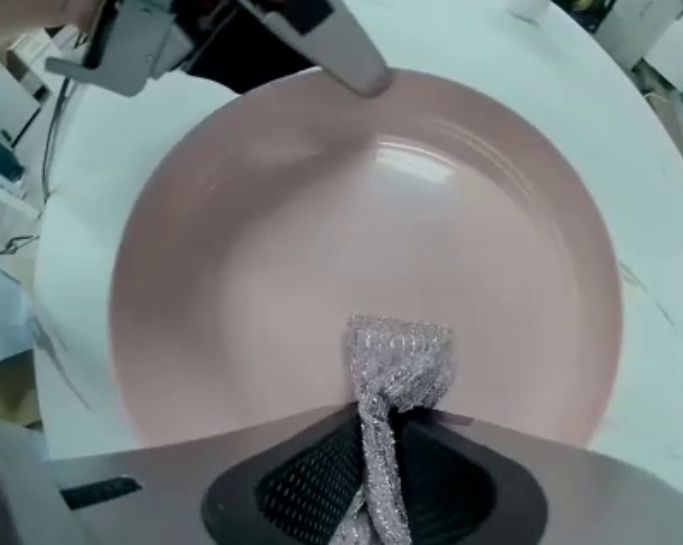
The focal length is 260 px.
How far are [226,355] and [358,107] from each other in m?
0.161

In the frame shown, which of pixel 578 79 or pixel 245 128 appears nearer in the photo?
pixel 245 128

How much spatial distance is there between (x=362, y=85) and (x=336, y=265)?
102 mm

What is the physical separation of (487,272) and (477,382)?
0.199ft

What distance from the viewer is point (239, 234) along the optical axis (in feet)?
0.475

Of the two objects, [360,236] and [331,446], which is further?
[360,236]

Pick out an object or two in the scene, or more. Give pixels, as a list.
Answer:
- scrubber (398, 358)

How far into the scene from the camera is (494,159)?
0.428ft

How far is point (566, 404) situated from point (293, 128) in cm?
23.0

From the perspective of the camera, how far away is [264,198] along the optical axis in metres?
0.147

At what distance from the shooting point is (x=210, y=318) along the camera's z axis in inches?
5.41

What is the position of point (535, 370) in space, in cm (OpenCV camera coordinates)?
(10.7, 5.5, 11.5)

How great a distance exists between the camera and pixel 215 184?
14.2cm

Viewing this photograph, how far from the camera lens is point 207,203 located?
5.57 inches

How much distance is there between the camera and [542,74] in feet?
0.561

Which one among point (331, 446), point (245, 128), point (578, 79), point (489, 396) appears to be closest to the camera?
point (331, 446)

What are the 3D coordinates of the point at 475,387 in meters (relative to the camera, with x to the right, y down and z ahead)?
(0.069, 0.061, 0.118)

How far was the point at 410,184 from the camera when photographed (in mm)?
144
